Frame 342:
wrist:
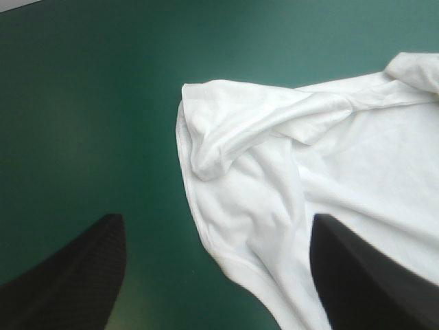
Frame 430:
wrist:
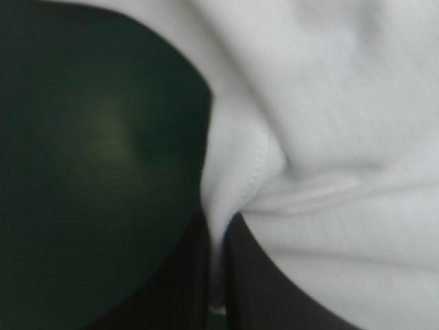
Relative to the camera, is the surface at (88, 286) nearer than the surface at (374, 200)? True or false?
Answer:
False.
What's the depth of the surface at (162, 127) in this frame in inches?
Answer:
5.1 in.
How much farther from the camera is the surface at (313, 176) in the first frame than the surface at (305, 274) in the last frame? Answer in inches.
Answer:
9.7 in.
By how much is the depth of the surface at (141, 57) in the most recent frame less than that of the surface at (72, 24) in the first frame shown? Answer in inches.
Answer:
14.1 in.
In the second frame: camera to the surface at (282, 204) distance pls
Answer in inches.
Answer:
5.1 in.
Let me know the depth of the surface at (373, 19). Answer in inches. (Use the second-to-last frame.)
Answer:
17.4 in.
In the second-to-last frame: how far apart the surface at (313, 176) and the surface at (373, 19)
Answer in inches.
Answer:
8.9 in.
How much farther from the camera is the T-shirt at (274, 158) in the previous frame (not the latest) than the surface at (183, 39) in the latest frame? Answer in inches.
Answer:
9.8 in.
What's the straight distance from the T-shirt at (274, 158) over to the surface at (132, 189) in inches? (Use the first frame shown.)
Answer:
6.8 in.
